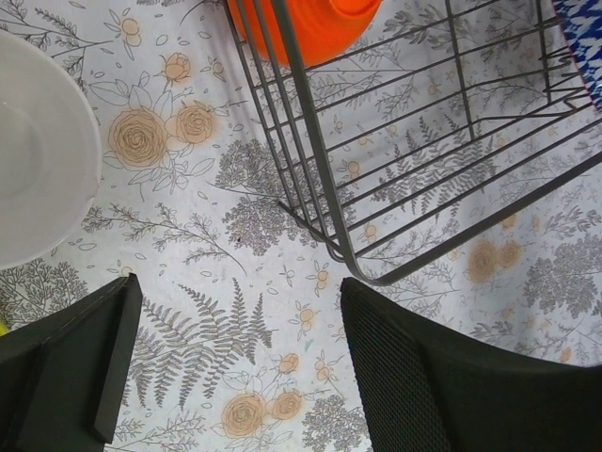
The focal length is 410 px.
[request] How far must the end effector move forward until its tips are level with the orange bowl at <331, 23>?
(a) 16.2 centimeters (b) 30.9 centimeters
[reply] (a)
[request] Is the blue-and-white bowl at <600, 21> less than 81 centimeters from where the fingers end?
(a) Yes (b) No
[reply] (a)
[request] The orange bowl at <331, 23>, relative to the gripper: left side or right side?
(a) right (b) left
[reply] (a)
